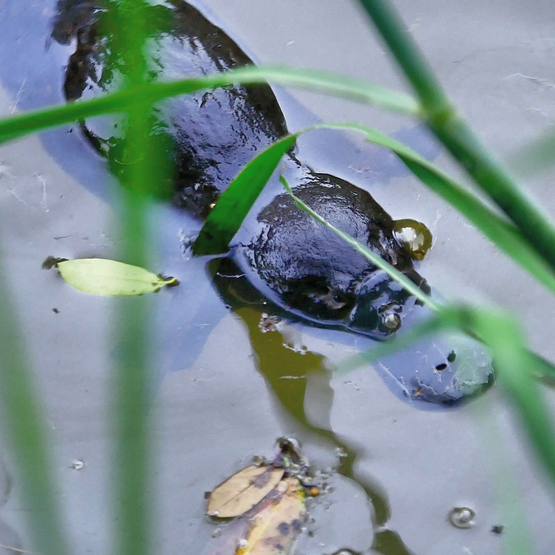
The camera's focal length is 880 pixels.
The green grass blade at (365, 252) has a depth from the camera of 12.9 inches.
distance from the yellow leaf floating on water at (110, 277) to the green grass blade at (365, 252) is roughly 5.2 inches
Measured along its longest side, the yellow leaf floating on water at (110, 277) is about 2.2 inches.
